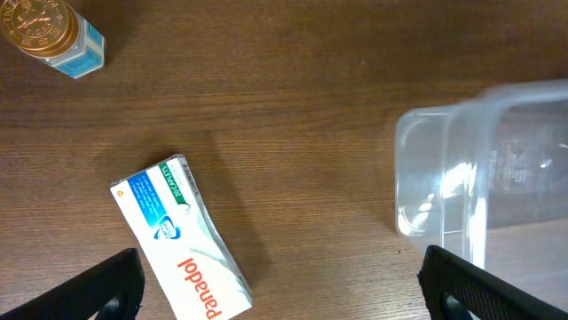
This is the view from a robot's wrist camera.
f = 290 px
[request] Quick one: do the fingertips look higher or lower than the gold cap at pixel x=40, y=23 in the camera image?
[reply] lower
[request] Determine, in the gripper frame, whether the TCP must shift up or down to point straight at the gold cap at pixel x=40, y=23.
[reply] up
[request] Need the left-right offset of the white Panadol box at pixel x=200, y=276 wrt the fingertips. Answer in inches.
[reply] 2.3 in left
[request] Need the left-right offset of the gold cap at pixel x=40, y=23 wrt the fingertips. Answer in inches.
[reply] 5.7 in left
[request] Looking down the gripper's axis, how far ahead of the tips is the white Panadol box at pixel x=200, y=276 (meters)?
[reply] 0.070 m
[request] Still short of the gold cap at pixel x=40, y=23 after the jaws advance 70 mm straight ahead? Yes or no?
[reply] yes
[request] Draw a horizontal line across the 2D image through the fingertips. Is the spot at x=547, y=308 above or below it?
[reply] below
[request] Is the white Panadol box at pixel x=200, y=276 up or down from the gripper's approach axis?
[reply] down
